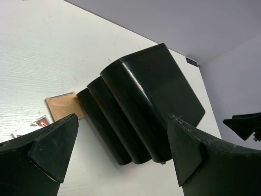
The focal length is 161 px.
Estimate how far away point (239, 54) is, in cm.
79.0
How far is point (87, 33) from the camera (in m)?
0.48
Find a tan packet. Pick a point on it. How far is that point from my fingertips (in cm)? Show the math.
Where the fingertips would meet: pixel (121, 117), depth: about 14.9 cm
Tan packet: pixel (64, 106), depth: about 35.7 cm
Forward = object depth - fingertip depth = 35.7 - 14.9 = 20.8 cm
Right of the fingertips: about -13.5 cm
Down from the fingertips: about -0.2 cm
Straight-line distance = sqrt(forward^2 + right^2 + down^2) = sqrt(20.8^2 + (-13.5)^2 + (-0.2)^2) = 24.8 cm
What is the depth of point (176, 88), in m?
0.33
